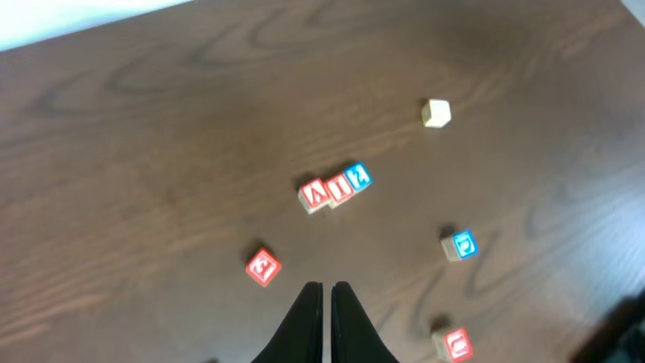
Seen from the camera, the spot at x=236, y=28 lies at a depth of 49.4 centimeters.
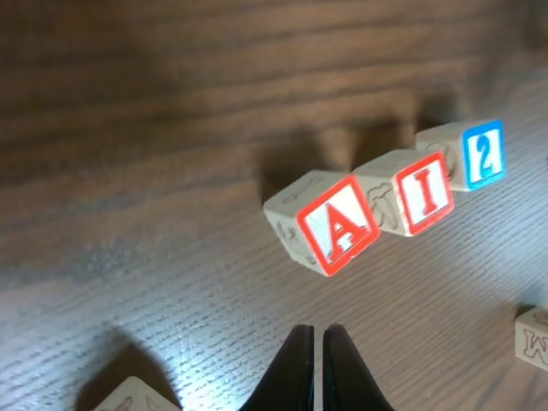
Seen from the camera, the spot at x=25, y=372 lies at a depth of 13.8 centimeters.
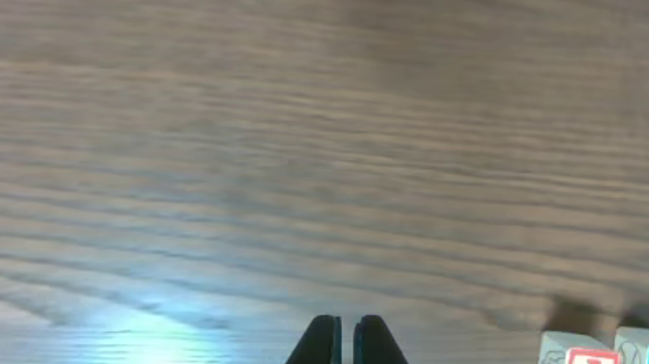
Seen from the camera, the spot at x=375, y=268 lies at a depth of 30.5 centimeters.
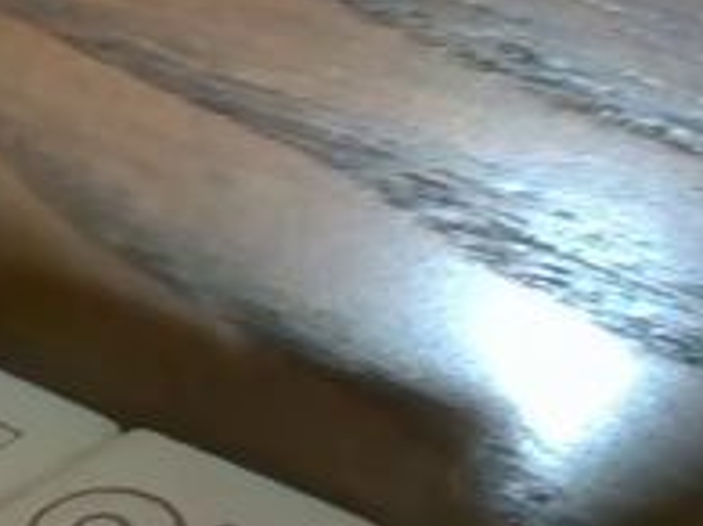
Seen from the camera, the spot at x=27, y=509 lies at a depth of 9.6 centimeters.
